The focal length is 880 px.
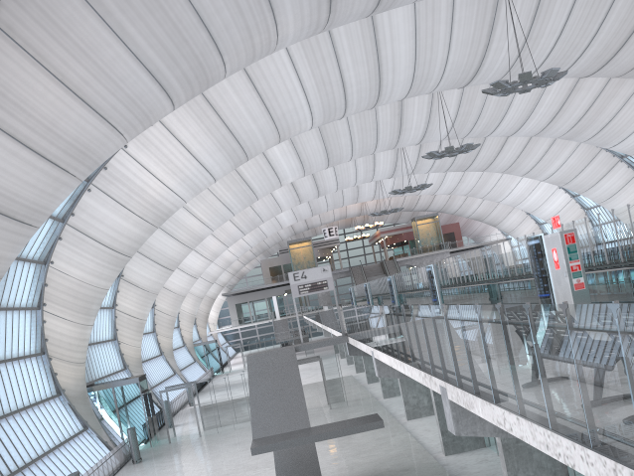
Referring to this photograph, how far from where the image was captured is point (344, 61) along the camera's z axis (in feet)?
143

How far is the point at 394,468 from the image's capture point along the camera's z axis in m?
30.9

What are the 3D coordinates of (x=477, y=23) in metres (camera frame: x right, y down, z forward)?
(7.94, -10.59, 43.63)

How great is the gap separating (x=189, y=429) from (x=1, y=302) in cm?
1977

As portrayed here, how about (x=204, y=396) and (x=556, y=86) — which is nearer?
(x=204, y=396)

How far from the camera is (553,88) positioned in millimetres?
62168

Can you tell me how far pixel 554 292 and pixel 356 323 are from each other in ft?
27.7

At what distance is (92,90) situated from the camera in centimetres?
2671

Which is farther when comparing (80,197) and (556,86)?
(556,86)

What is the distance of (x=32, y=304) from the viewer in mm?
42444

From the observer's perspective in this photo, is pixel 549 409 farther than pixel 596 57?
No

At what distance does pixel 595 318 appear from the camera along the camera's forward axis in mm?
5558

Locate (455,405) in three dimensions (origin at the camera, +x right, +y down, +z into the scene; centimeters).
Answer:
(190, 231, 1192)

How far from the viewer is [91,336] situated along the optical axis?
184 ft

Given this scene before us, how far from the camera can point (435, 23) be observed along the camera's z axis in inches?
1692

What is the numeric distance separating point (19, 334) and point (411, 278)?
949 inches

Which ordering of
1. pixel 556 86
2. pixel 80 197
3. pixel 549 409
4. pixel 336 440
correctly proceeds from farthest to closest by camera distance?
pixel 556 86
pixel 80 197
pixel 336 440
pixel 549 409

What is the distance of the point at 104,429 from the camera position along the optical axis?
48370 millimetres

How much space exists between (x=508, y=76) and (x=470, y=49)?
18.9ft

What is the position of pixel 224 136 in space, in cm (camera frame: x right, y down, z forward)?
(-462, -505, 4473)

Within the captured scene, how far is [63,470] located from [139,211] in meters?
13.3

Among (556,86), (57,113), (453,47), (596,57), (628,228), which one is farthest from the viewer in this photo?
(556,86)

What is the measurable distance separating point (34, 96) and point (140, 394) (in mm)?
28192
